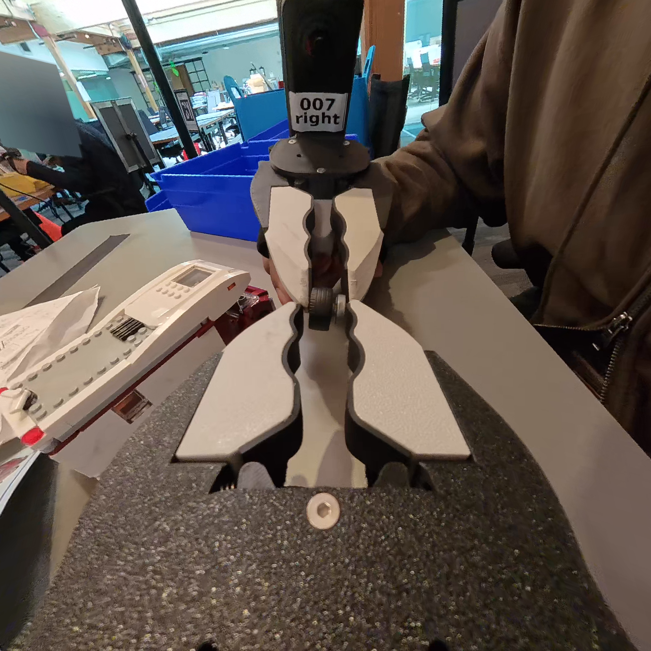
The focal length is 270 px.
Which object has the greater depth, point x=570, y=258 or point x=102, y=368? Answer: point x=570, y=258
Which object has the greater depth, point x=178, y=30 or point x=648, y=594? Answer: point x=178, y=30
Which object has the greater depth, point x=459, y=359 or point x=466, y=210? Answer: point x=466, y=210
What's the distance to point x=519, y=283 from the camera position, in centimetres? Just the number. Answer: 135.2
Estimate how far point x=570, y=258 lies from point x=648, y=594 in the physical scene. I need it in centimetres. Just the number. Answer: 19.9
